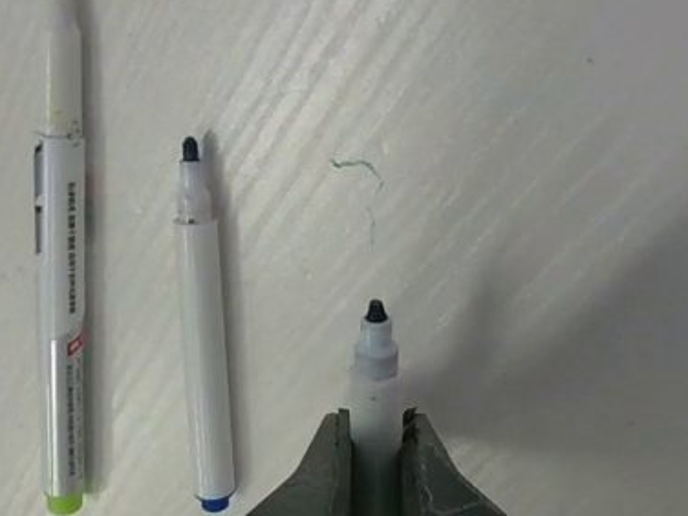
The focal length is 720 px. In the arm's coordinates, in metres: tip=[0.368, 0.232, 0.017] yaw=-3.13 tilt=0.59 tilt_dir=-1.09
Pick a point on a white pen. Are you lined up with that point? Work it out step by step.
White pen: at (196, 225)
Going straight down, the gripper lands at: (388, 411)
Offset right in the image ~ -0.039 m
Offset up in the image ~ 0.039 m
Image right, in the arm's axes = (cos(yaw), sin(yaw)) = (cos(-3.13), sin(-3.13)) = (-1.000, -0.012)
Image up, in the arm's axes = (-sin(yaw), cos(yaw)) = (0.012, -1.000)
Move = offset right * image right + offset up * image up = -0.039 * (-1.000, -0.012) + 0.039 * (0.012, -1.000) = (0.039, -0.039) m
Goal = tip + move = (0.368, 0.232) + (0.039, -0.039) = (0.407, 0.193) m
Distance to move = sqrt(0.039**2 + (-0.039)**2) = 0.055 m
Lined up (within 0.02 m)? 0.055 >= 0.02, so no
